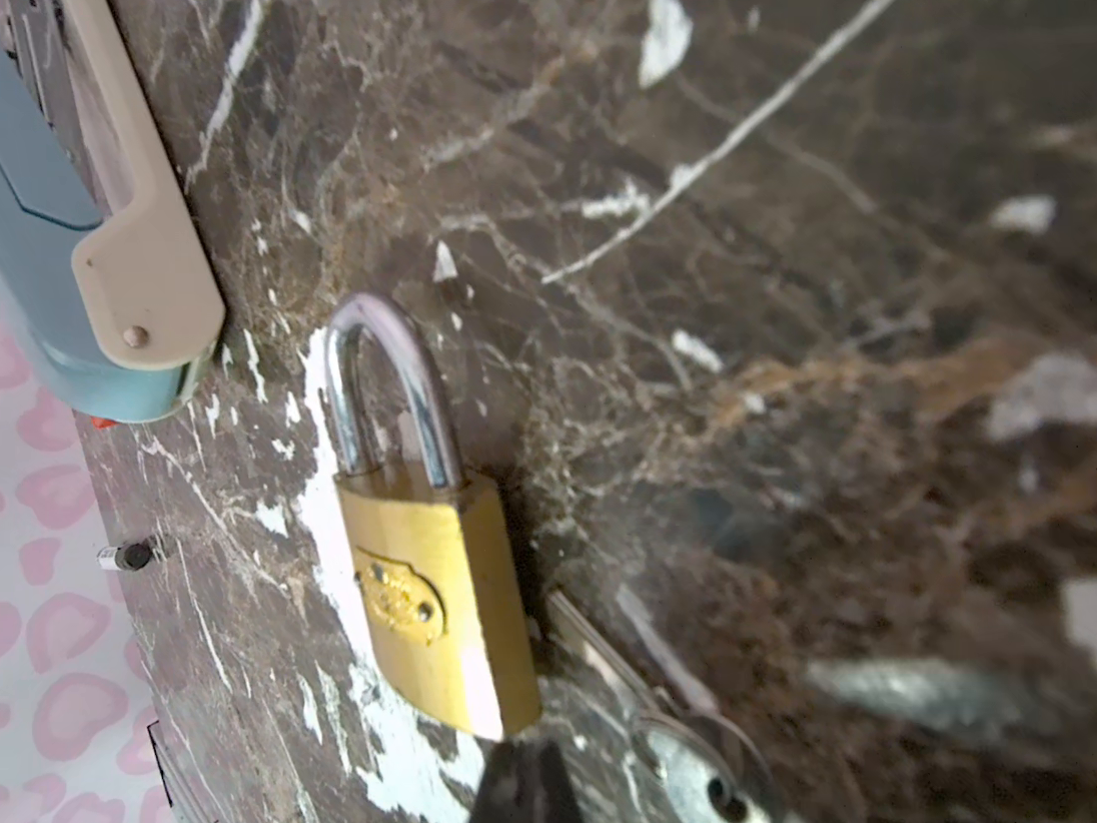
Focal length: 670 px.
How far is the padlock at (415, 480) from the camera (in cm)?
10.4
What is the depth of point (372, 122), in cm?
12.1
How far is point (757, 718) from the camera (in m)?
0.087
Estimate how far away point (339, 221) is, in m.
0.140
